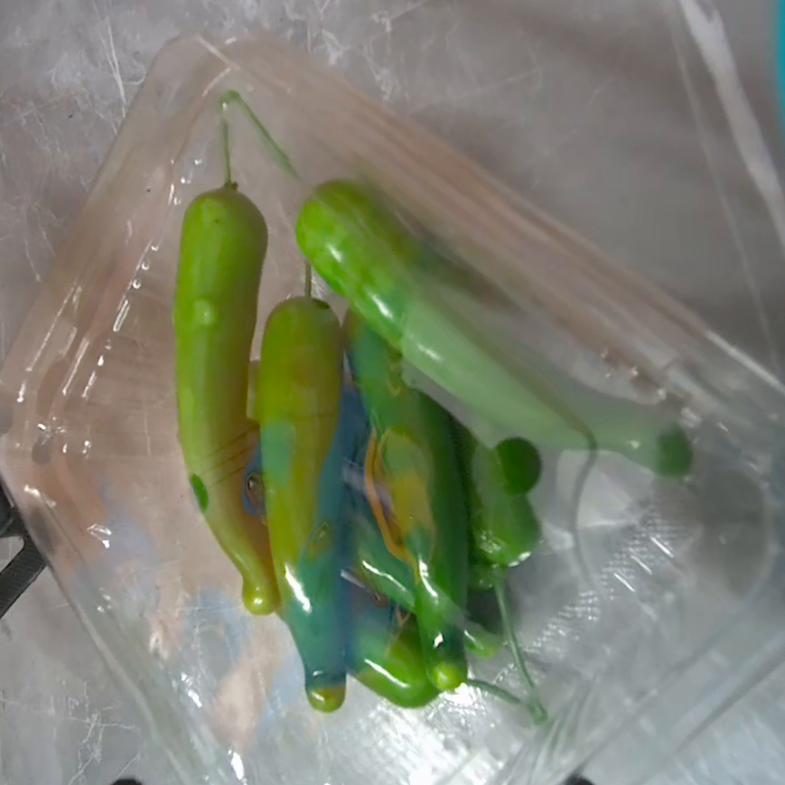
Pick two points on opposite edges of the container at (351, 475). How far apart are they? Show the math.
True size ≈ 29.6 cm
Opposite edges: (90, 194), (631, 776)
Size in the image = √((631 - 90)² + (776 - 194)²) = 795 px
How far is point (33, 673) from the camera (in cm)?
30.0
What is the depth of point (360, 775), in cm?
19.3
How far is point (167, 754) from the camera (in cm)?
24.5
